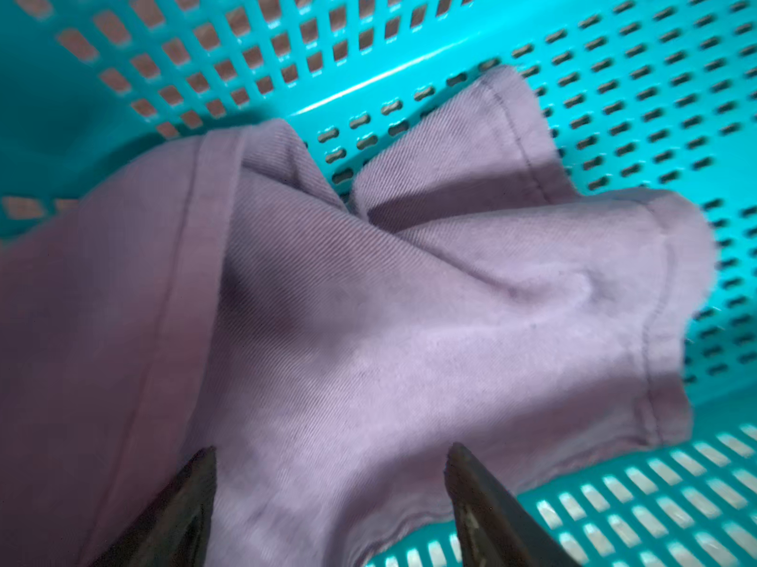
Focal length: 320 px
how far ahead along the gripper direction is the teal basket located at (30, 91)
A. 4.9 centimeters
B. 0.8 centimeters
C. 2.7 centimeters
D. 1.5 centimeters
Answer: A
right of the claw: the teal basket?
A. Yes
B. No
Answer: B
